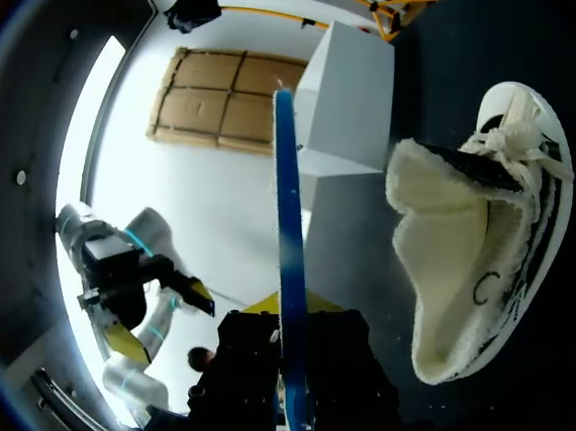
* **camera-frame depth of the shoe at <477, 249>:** 12.1 cm
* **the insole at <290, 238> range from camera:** 7.2 cm
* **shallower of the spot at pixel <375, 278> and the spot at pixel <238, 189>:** the spot at pixel <375, 278>
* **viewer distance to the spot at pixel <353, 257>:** 39.3 cm
